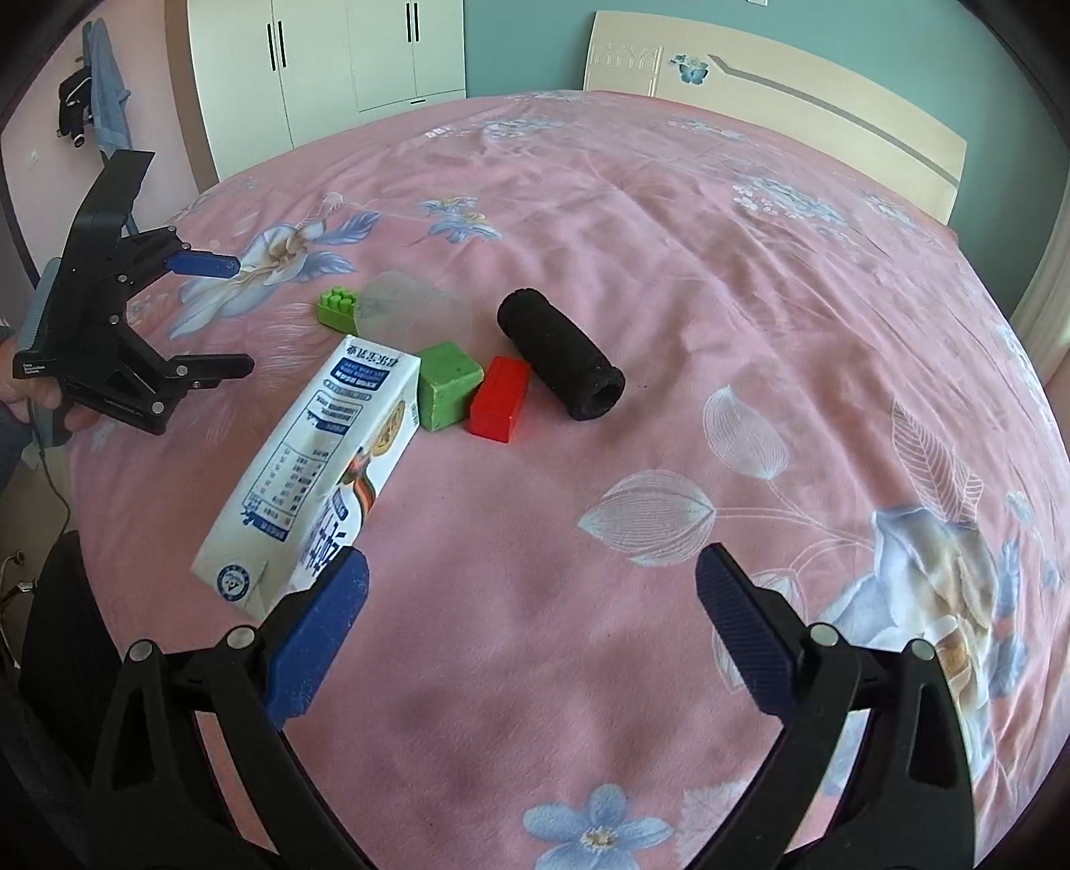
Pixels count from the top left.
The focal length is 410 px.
Q1. Which is bigger in real life, the red cube near (495, 406) or the black cylinder?
A1. the black cylinder

Q2. Please state how far the green cube near (451, 375) has to travel left/right, up/down and forward/back, in directions relative to the camera, to get to the red cube near (495, 406). No need to be exact.
A2. 2 centimeters right, 1 centimeter down, 0 centimeters forward

